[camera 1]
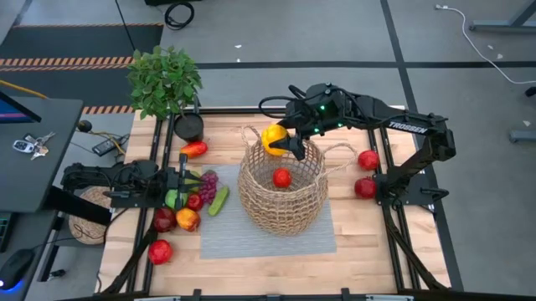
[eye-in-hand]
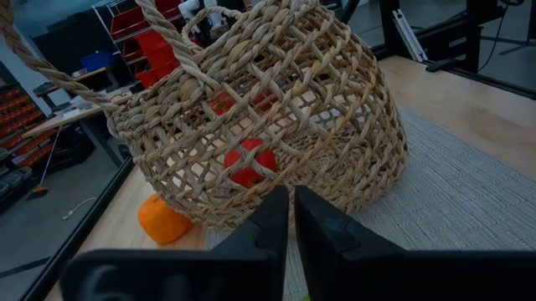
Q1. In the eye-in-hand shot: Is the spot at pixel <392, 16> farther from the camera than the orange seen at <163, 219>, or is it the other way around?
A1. The spot at pixel <392, 16>, by depth.

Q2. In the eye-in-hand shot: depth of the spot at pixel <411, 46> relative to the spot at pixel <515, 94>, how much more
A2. I'd say 23.9 centimetres.

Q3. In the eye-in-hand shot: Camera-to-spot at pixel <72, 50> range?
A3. Somewhere near 358.1 centimetres.

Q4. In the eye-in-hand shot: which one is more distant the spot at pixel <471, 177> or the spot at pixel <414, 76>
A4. Probably the spot at pixel <414, 76>.

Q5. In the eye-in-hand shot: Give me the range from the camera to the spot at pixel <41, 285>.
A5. That's 39.3 centimetres.

